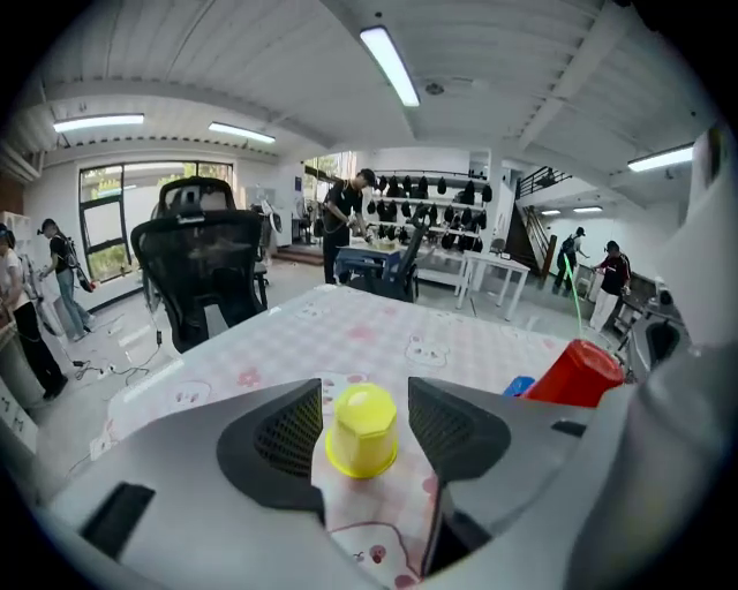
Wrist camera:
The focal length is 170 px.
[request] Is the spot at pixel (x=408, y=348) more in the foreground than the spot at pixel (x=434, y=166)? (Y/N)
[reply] Y.
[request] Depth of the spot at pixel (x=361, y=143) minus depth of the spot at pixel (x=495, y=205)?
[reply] Roughly 0.7 meters.
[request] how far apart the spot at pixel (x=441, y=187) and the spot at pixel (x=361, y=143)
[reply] Roughly 2.2 meters.
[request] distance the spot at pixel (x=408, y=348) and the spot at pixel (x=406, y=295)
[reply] Roughly 1.1 meters.
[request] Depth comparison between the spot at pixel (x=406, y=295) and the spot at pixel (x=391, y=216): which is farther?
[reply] The spot at pixel (x=391, y=216).
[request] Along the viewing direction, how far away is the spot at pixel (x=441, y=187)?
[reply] Roughly 2.4 meters.
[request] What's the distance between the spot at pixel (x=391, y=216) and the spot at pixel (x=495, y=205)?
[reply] Roughly 1.8 meters.
